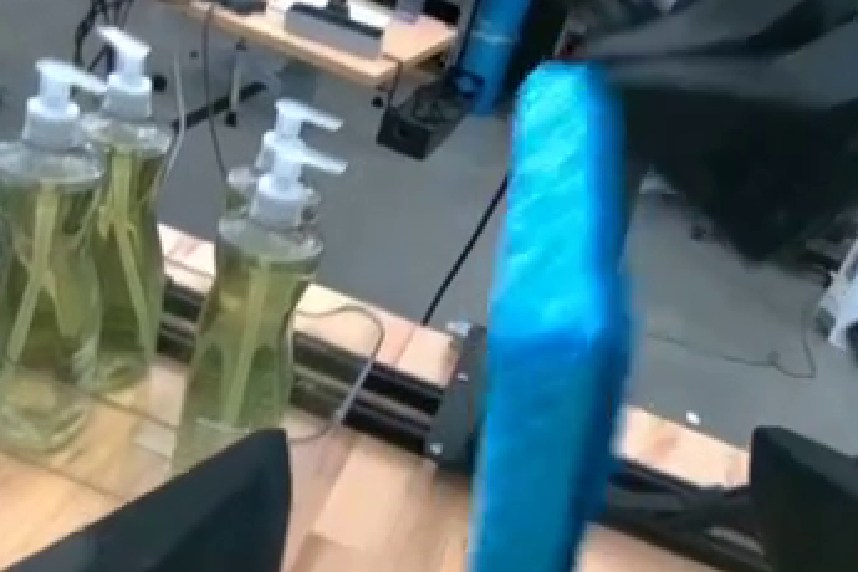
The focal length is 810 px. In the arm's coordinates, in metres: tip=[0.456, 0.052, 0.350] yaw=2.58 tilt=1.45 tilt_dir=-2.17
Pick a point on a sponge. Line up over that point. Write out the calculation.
Sponge: pixel (543, 349)
Going straight down, the gripper lands at: (528, 471)
Error right in the picture: about -0.006 m
Error up in the picture: about -0.005 m, after correcting for the viewing angle (in raw pixels, the point is above the landing spot)
Picture right, in the arm's axes = (cos(yaw), sin(yaw)) = (cos(2.58), sin(2.58)) = (-0.846, 0.533)
Picture up, in the arm's axes = (-sin(yaw), cos(yaw)) = (-0.533, -0.846)
Move = error right * picture right + error up * picture up = -0.006 * (-0.846, 0.533) + (-0.005) * (-0.533, -0.846) = (0.008, 0.001) m
New position = tip + move = (0.456, 0.052) + (0.008, 0.001) = (0.464, 0.053) m
Distance to move = sqrt(0.008^2 + 0.001^2) = 0.008 m
Lined up before moving (within 0.02 m)? 0.008 < 0.02, so yes
